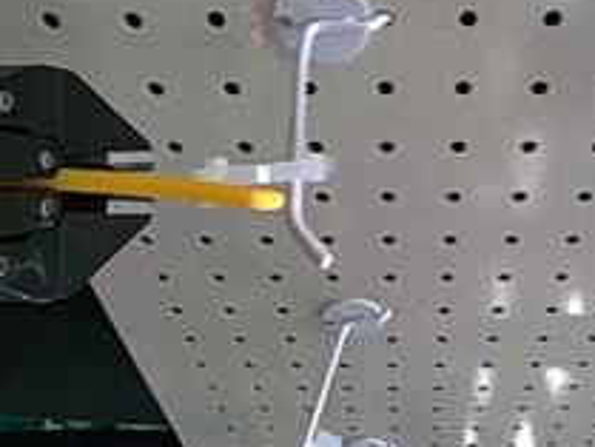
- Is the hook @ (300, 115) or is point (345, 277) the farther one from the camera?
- point (345, 277)
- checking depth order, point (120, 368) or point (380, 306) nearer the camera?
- point (380, 306)
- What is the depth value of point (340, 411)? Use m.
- 0.429 m
